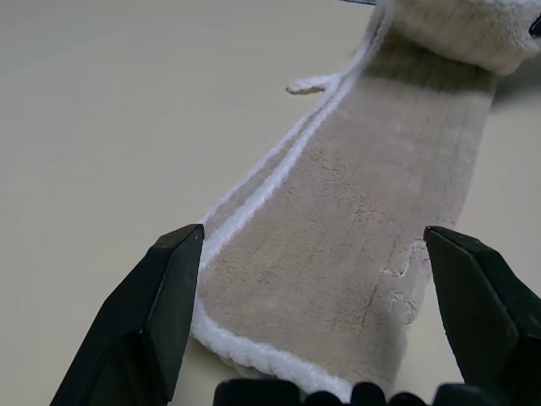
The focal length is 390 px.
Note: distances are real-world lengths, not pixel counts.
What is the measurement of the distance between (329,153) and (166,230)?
0.399 ft

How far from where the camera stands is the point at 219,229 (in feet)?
0.776

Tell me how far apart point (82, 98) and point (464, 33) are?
0.337 metres

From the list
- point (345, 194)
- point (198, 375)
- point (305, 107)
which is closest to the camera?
point (198, 375)

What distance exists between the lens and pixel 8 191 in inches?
10.79

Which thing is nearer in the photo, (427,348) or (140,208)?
(427,348)

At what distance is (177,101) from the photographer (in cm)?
35.4

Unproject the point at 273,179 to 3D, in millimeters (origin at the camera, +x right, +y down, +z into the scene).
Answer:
(2, -15, 260)

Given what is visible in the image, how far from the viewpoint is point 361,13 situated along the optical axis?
49.8 centimetres

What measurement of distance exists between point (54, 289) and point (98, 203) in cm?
6.7

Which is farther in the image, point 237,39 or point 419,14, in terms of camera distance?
point 237,39

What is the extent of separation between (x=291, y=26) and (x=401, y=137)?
10.15 inches

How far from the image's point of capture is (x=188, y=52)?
16.79 inches

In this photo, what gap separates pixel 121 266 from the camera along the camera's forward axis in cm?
22.5

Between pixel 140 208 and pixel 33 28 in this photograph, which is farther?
pixel 33 28

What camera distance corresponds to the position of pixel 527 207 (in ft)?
0.829

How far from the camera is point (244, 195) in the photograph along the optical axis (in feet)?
0.852

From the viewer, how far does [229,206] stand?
0.254 m

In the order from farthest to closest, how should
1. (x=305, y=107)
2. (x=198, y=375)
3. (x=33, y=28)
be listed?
1. (x=33, y=28)
2. (x=305, y=107)
3. (x=198, y=375)

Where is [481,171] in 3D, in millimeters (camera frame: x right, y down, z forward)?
(152, -22, 278)

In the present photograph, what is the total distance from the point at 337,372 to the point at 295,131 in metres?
0.185

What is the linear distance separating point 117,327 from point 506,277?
8.4 centimetres

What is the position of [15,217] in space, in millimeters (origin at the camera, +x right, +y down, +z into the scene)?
(-166, 9, 257)
